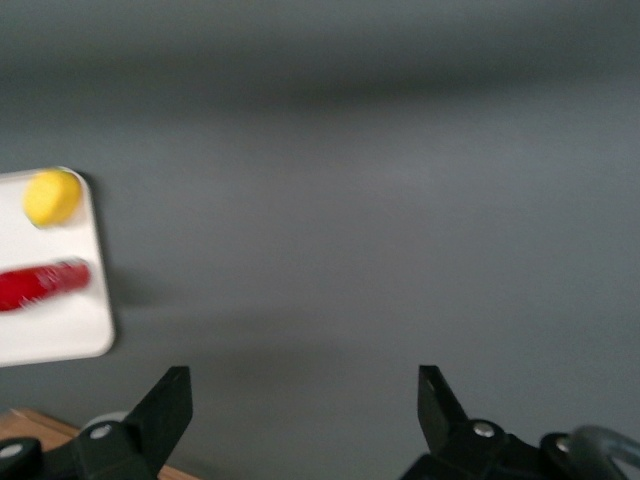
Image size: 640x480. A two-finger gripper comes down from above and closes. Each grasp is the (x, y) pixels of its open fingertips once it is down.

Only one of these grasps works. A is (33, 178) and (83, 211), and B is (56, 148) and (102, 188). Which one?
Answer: A

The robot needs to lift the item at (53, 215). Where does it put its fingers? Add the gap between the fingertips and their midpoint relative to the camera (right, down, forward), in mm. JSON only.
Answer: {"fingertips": [[51, 230], [62, 167]], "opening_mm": 90, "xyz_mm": [-372, -57, 530]}

